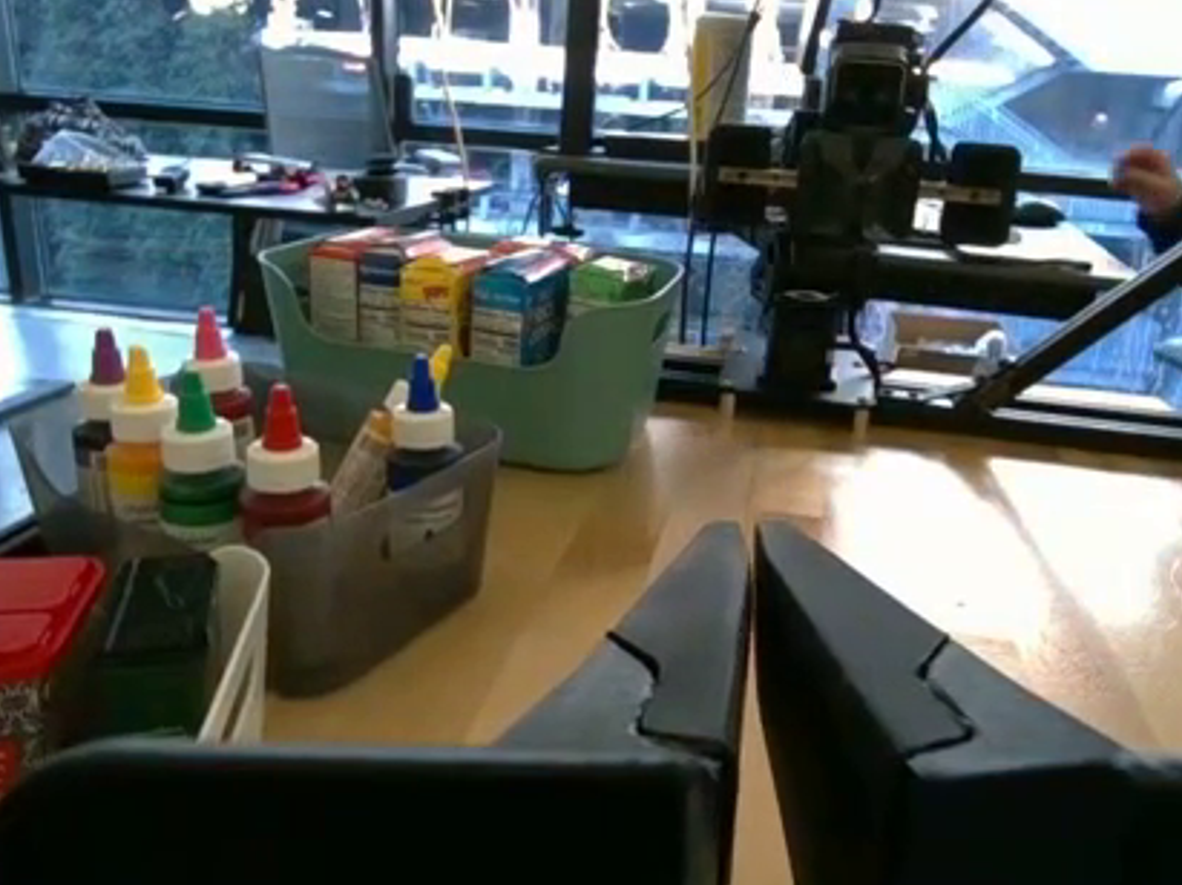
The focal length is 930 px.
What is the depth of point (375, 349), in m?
0.603
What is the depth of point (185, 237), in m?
3.556
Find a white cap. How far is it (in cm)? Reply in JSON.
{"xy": [280, 472], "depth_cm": 36.3}
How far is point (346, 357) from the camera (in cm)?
61.0
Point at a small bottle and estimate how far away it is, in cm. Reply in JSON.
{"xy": [202, 475], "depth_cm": 37.3}
